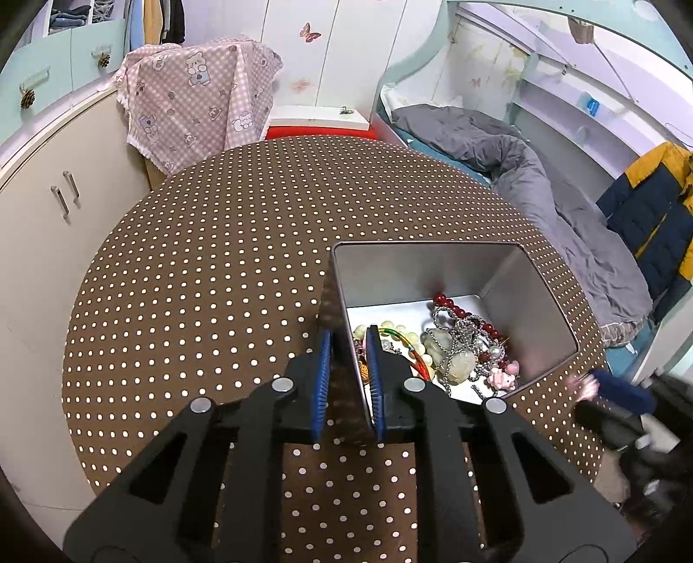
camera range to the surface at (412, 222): 267 mm
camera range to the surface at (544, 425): 140 mm
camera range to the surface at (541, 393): 159 mm
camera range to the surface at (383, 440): 67 mm
